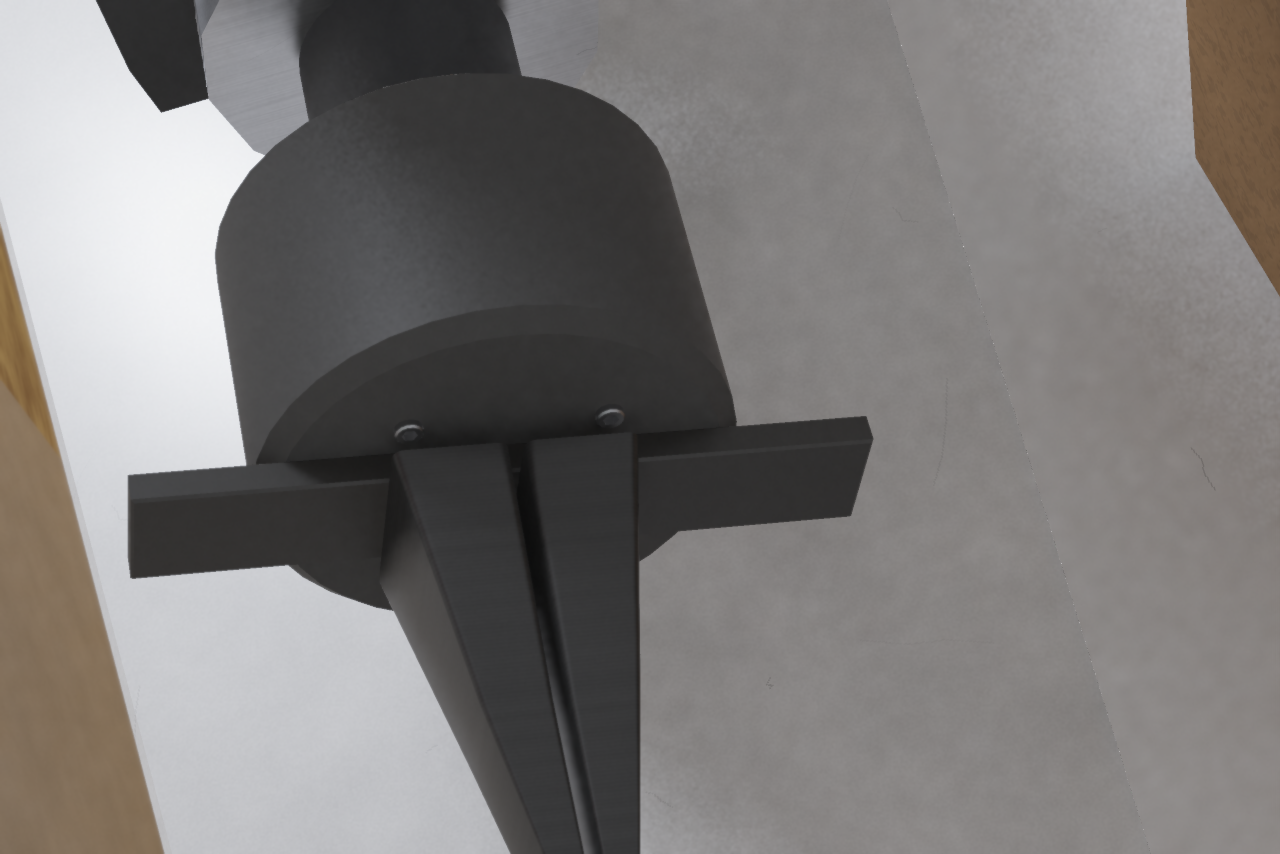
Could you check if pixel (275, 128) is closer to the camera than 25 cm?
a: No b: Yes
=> a
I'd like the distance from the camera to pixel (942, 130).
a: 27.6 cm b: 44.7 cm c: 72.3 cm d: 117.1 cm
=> c
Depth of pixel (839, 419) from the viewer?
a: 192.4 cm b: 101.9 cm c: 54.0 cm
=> c
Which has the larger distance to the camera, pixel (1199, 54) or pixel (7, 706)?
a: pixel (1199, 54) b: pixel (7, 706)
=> b
